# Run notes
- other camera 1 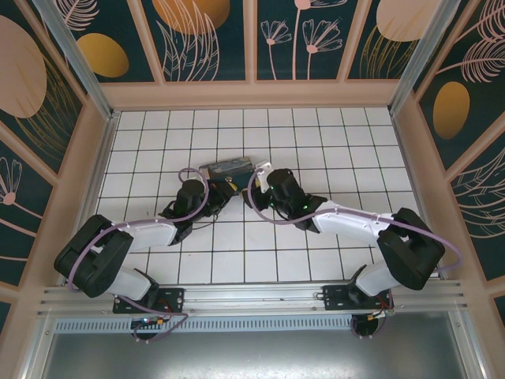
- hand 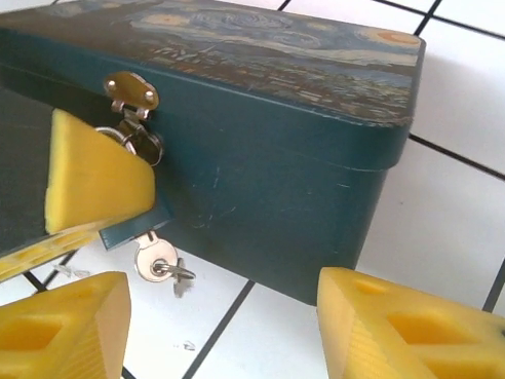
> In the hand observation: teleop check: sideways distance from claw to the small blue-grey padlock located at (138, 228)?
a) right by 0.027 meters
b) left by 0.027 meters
b
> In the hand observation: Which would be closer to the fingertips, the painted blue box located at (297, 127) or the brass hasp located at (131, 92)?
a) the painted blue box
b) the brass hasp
a
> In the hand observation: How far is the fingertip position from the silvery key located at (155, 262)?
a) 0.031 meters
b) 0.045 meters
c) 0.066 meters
b
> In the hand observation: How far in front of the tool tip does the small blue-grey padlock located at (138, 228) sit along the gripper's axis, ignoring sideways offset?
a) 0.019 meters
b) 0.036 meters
b
